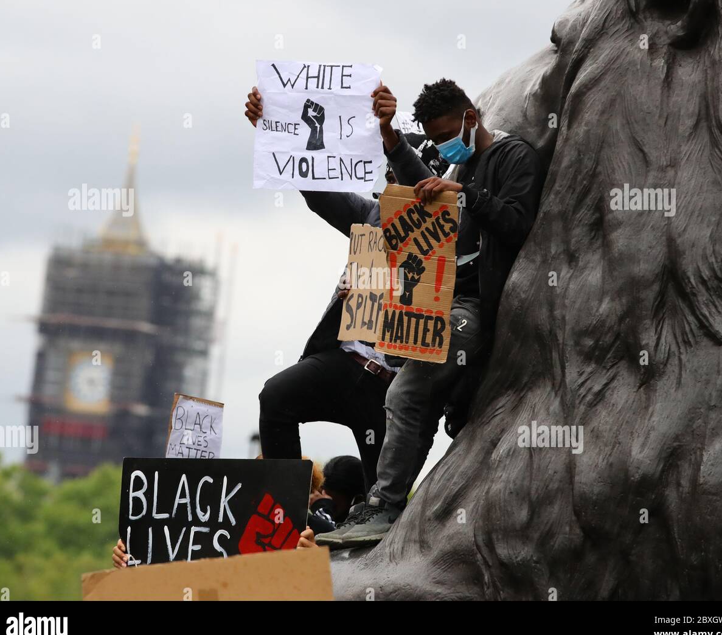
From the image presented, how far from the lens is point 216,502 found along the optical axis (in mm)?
6821

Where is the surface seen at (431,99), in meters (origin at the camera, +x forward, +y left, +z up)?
(7.13, -0.37, 1.16)

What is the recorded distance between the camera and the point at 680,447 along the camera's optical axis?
6.39 m

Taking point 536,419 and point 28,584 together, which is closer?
point 536,419

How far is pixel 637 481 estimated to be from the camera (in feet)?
21.1

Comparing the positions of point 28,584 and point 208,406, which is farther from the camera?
point 28,584

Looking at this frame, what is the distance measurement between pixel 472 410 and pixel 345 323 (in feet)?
2.88

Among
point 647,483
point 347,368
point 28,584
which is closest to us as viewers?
point 647,483

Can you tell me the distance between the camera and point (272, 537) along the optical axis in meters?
6.75

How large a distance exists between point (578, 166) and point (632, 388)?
1200 mm

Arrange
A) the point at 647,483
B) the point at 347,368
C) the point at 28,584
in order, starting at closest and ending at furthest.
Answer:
the point at 647,483, the point at 347,368, the point at 28,584

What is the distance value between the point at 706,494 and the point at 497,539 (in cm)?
116

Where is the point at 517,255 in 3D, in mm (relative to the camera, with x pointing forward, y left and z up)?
(7214, -840, 332)

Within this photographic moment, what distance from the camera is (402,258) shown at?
7285mm

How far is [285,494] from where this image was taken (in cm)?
675

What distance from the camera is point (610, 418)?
21.8ft

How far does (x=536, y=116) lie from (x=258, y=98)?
159cm

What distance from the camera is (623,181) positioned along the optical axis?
680 centimetres

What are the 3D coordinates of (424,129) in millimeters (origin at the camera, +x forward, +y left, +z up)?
(7268, -343, 1019)

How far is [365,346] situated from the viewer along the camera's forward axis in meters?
7.97

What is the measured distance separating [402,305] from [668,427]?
1.59 meters
